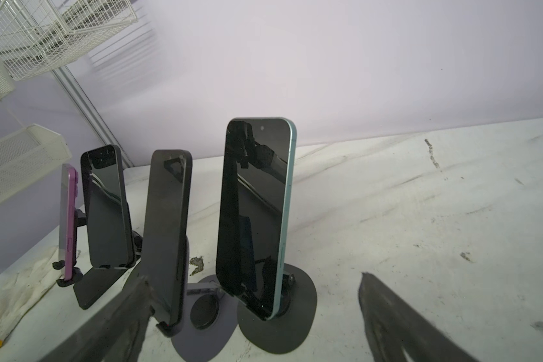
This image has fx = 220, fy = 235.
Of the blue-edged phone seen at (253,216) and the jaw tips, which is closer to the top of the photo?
The blue-edged phone seen at (253,216)
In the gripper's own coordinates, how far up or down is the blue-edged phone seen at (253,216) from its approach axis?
Down 28 millimeters
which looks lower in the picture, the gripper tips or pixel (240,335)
Pixel (240,335)
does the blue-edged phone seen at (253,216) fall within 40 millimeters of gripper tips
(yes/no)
No
